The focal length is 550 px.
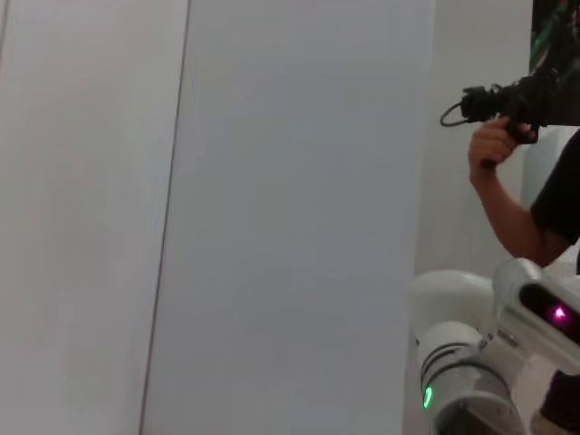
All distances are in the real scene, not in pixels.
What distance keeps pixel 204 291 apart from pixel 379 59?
45.7cm

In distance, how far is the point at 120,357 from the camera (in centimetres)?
77.4

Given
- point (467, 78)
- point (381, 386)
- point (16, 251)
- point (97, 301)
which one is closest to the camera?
point (16, 251)

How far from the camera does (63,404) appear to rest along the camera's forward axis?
2.113 feet

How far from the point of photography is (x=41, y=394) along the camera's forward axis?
1.973 feet

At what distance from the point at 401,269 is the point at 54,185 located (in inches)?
19.49

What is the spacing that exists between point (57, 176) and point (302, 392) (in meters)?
0.464

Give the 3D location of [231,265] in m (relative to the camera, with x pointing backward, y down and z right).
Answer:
(-0.865, 0.071, -0.082)

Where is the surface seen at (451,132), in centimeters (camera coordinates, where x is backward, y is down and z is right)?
(-166.0, -26.2, 50.2)

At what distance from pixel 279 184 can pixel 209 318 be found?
0.236m

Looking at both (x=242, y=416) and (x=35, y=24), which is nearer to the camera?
(x=35, y=24)

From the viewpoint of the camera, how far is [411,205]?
842 millimetres

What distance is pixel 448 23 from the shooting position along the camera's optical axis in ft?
5.585

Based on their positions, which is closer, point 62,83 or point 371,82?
point 62,83

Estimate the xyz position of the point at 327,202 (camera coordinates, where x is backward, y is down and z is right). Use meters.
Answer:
(-0.855, -0.027, 0.068)

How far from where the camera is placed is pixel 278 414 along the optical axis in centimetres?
82.4

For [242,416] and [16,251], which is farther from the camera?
[242,416]

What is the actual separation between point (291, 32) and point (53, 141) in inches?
18.10

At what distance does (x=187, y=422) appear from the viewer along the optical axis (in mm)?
841

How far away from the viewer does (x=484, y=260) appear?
1612 millimetres

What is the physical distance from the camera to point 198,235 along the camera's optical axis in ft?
2.886

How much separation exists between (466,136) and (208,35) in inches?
38.96

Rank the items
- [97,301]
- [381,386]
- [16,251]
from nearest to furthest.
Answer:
1. [16,251]
2. [97,301]
3. [381,386]
